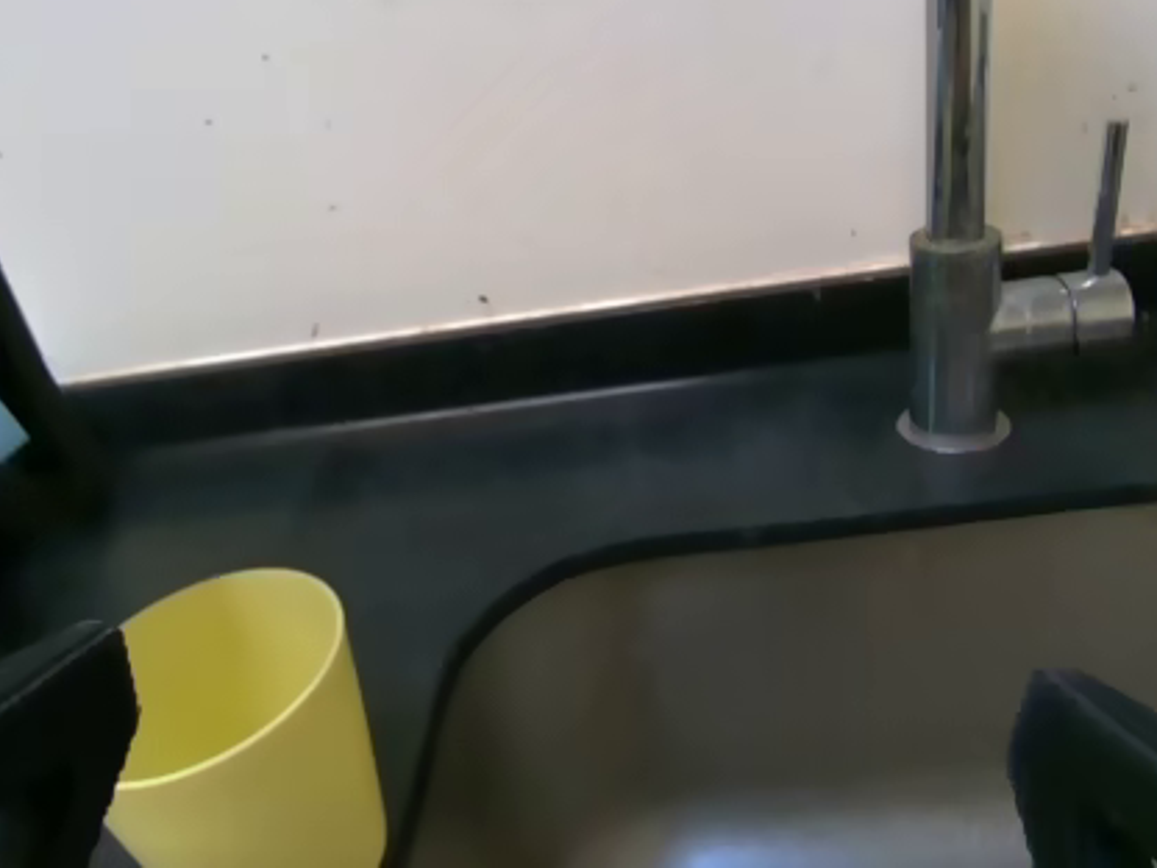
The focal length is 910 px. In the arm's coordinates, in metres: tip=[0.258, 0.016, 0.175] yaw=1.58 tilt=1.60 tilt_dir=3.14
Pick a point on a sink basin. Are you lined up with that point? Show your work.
Sink basin: pixel (732, 710)
Going straight down, the gripper lands: below the image
Offset right in the image: about 0.017 m
Offset up in the image: about 0.219 m
Image right, in the arm's axes = (cos(yaw), sin(yaw)) = (cos(1.58), sin(1.58)) = (-0.009, 1.000)
Image up, in the arm's axes = (-sin(yaw), cos(yaw)) = (-1.000, -0.009)
Move = offset right * image right + offset up * image up = 0.017 * (-0.009, 1.000) + 0.219 * (-1.000, -0.009) = (-0.219, 0.015) m
Goal = tip + move = (0.258, 0.016) + (-0.219, 0.015) = (0.039, 0.031) m
Length of the move = sqrt((-0.219)^2 + 0.015^2) = 0.220 m
Lined up (within 0.02 m)? 0.220 >= 0.02, so no
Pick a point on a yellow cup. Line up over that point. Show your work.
Yellow cup: pixel (251, 774)
Going straight down, the gripper lands: below the image
Offset right in the image: about -0.095 m
Offset up in the image: about 0.074 m
Image right, in the arm's axes = (cos(yaw), sin(yaw)) = (cos(1.58), sin(1.58)) = (-0.009, 1.000)
Image up, in the arm's axes = (-sin(yaw), cos(yaw)) = (-1.000, -0.009)
Move = offset right * image right + offset up * image up = -0.095 * (-0.009, 1.000) + 0.074 * (-1.000, -0.009) = (-0.073, -0.096) m
Goal = tip + move = (0.258, 0.016) + (-0.073, -0.096) = (0.185, -0.080) m
Length of the move = sqrt((-0.073)^2 + (-0.096)^2) = 0.121 m
Lined up already (within 0.02 m)? 0.121 >= 0.02, so no
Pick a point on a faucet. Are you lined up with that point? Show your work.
Faucet: pixel (980, 315)
Going straight down, the gripper lands: below the image
Offset right in the image: about 0.143 m
Offset up in the image: about 0.271 m
Image right, in the arm's axes = (cos(yaw), sin(yaw)) = (cos(1.58), sin(1.58)) = (-0.009, 1.000)
Image up, in the arm's axes = (-sin(yaw), cos(yaw)) = (-1.000, -0.009)
Move = offset right * image right + offset up * image up = 0.143 * (-0.009, 1.000) + 0.271 * (-1.000, -0.009) = (-0.272, 0.141) m
Goal = tip + move = (0.258, 0.016) + (-0.272, 0.141) = (-0.014, 0.157) m
Length of the move = sqrt((-0.272)^2 + 0.141^2) = 0.306 m
Lined up (within 0.02 m)? 0.306 >= 0.02, so no
